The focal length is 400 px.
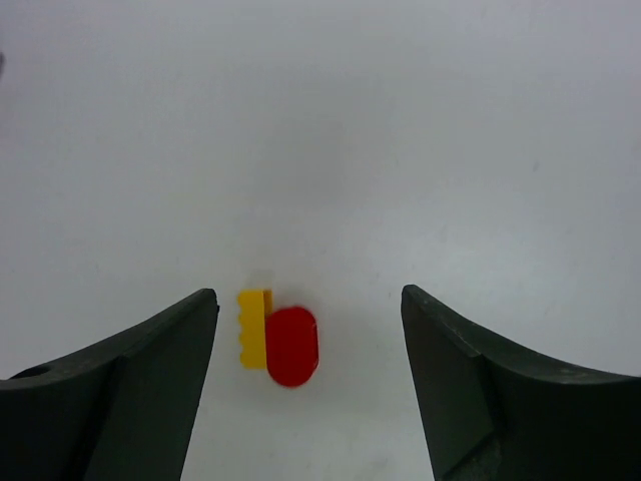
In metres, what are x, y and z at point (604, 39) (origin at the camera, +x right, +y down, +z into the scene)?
(0.239, -0.173, 0.332)

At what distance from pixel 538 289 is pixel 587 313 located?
0.042 meters

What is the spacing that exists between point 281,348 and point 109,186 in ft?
0.740

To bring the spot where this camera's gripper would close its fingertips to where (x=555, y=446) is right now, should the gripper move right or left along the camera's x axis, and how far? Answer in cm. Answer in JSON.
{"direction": "right", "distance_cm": 3.9}

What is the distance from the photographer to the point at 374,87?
351mm

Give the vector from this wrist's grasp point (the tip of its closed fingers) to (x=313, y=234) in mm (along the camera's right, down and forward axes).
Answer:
(-2, -26, 196)

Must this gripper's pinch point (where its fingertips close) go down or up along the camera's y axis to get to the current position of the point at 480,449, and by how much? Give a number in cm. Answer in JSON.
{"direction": "down", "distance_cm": 2.1}

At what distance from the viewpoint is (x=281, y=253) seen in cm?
34.7

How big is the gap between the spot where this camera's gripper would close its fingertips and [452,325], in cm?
6.2

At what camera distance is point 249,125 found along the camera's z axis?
36.1 centimetres

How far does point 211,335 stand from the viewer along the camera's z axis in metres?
0.140

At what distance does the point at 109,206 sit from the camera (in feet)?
1.212

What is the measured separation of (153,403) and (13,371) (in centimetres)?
37.7

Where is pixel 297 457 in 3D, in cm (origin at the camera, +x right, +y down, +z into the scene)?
(-2.1, 18.0, 33.0)

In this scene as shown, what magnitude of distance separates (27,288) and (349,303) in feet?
1.000

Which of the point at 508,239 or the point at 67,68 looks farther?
the point at 67,68

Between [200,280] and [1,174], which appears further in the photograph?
[1,174]

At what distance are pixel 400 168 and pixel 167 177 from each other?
211 mm

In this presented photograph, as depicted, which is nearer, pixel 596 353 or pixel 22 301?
pixel 596 353

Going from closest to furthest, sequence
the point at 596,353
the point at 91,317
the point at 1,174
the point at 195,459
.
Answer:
the point at 596,353, the point at 195,459, the point at 91,317, the point at 1,174

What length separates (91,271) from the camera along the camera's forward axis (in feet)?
1.200

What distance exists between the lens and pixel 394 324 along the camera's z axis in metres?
0.331

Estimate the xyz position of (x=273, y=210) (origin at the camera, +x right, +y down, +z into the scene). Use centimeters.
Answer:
(-4.3, -2.9, 35.1)

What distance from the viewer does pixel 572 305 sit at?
0.317 metres

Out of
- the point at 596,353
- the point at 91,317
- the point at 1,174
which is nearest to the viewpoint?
the point at 596,353

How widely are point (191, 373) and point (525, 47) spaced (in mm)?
371

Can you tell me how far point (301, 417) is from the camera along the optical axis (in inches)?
13.09
